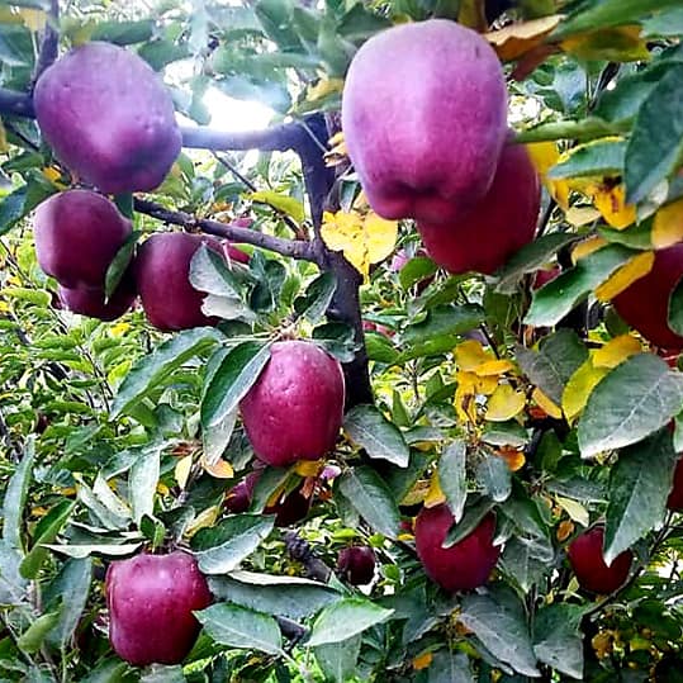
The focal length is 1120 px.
gripper opening for the red apple at [155, 607] (cm) = 7.4
the ripe apple at [425, 118] span across (cm) = 7.9
closer to viewer the red apple at [155, 607] vs the tree branch at [228, 231] = red apple
